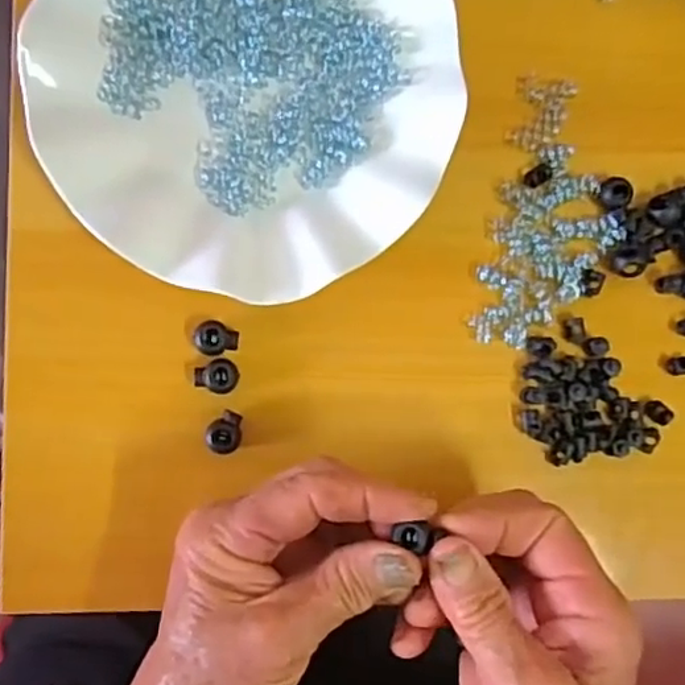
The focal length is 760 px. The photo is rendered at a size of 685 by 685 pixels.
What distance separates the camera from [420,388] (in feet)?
1.18

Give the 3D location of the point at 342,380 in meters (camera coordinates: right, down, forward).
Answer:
(0.000, 0.018, 0.352)

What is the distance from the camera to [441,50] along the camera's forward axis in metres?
0.34

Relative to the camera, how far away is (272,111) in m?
0.34

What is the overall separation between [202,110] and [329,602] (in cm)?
21.7

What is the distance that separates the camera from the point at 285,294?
0.33 metres

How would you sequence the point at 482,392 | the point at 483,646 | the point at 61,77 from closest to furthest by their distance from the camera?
the point at 483,646 → the point at 61,77 → the point at 482,392

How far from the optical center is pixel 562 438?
1.185 feet

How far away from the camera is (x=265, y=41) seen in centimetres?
34.4

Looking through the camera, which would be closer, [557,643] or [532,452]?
[557,643]

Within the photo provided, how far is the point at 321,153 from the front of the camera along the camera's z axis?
347mm

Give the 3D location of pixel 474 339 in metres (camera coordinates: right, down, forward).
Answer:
(0.061, -0.001, 0.362)

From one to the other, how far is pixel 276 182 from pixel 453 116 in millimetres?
83

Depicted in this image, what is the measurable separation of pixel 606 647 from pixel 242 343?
7.45 inches

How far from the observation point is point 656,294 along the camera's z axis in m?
0.38

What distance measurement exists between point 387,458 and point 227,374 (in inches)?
3.27

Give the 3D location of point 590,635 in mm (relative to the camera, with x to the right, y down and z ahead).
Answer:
(85, 101, 263)

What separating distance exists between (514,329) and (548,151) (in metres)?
0.09

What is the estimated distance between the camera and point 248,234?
1.089 ft

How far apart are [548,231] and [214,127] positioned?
0.16m

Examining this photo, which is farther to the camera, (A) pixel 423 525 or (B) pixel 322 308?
(B) pixel 322 308

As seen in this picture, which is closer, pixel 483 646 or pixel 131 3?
pixel 483 646

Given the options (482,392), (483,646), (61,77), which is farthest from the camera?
(482,392)
